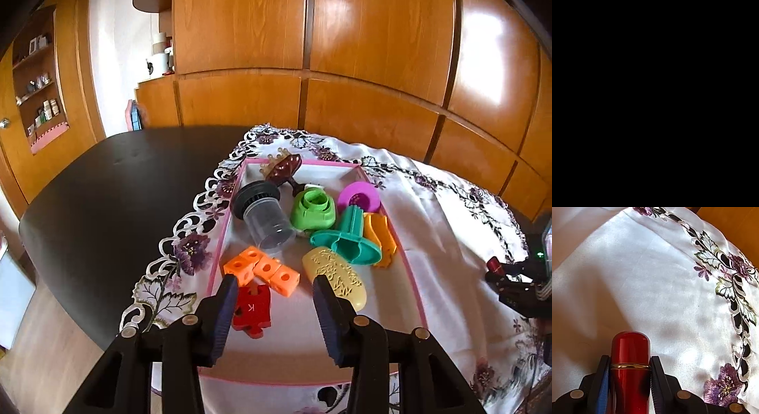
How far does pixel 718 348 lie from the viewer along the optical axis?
0.597 ft

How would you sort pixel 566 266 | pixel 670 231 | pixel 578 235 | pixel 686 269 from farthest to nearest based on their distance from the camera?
pixel 670 231, pixel 686 269, pixel 578 235, pixel 566 266

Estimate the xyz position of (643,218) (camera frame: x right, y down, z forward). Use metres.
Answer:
(-0.013, -0.126, 0.219)

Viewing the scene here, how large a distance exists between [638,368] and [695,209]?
15.84 inches

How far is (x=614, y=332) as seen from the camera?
0.13 meters

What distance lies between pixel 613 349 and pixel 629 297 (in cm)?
5.7

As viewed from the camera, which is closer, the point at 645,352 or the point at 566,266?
the point at 645,352

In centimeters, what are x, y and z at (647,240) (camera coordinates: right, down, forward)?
(-0.8, -8.5, 20.0)

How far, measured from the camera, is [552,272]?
0.12 metres

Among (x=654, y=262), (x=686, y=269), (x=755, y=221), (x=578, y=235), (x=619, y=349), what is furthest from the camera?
(x=755, y=221)

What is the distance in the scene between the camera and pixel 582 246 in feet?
0.49

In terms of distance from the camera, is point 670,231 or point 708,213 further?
point 708,213

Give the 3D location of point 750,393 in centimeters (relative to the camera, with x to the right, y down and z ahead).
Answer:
(12.3, 10.1, 17.9)

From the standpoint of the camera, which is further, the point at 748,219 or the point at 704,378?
the point at 748,219

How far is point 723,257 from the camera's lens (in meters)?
0.28

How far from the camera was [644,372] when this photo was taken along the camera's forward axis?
3.98 inches

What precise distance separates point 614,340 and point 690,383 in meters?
0.08

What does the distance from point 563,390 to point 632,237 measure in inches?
6.68

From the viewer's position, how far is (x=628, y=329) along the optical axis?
0.454 ft

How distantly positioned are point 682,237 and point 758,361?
0.684 feet

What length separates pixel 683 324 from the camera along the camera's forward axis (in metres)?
0.17

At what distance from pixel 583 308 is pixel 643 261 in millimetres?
85

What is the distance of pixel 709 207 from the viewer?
352 mm
